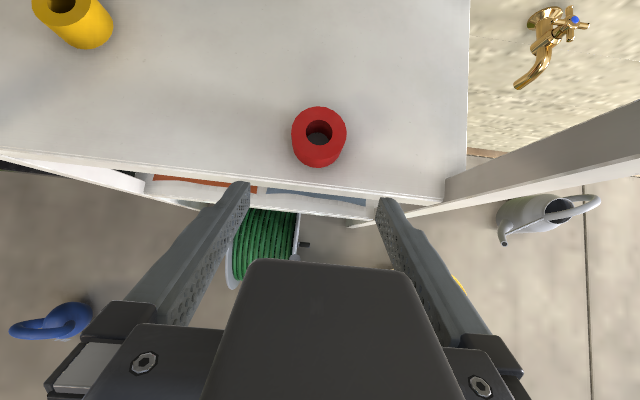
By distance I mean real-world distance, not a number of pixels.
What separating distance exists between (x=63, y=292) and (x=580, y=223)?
2.219 meters

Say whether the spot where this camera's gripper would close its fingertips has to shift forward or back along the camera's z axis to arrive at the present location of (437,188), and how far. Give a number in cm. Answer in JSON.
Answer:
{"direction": "forward", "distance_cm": 18.2}

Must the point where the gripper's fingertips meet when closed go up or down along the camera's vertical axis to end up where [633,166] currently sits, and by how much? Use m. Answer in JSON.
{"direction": "up", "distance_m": 0.021}

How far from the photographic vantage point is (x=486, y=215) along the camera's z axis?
1.190 metres

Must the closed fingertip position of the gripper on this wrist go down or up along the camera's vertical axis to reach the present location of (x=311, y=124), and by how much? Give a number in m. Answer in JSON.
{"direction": "up", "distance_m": 0.092}

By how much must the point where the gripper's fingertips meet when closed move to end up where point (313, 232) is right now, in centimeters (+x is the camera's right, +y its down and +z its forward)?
(-2.4, 13.8, 95.7)

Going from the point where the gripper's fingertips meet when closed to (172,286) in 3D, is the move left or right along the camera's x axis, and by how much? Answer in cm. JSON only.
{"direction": "left", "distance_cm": 4.2}

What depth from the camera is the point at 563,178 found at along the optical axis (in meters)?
0.197

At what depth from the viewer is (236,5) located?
14.52 inches

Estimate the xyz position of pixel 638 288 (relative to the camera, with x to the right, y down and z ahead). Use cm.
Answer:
(143.5, 39.9, 119.0)

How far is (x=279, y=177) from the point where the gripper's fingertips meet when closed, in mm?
179

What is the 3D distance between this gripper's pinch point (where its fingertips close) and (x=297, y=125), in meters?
0.168

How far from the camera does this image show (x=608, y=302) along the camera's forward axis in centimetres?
117.1

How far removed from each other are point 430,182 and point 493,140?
0.993 metres

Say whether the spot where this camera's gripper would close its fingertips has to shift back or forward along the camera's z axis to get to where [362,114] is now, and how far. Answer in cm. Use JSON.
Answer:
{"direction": "forward", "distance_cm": 19.0}

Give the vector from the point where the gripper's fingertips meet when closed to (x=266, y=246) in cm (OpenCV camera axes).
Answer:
(-15.8, 13.9, 62.6)

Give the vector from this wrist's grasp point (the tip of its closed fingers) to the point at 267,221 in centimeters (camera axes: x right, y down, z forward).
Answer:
(-16.0, 6.6, 65.2)

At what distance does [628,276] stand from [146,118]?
1885 mm

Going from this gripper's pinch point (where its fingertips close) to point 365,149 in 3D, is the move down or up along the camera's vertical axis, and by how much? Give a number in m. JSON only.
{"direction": "up", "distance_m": 0.068}

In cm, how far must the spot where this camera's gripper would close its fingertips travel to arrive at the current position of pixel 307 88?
24.4
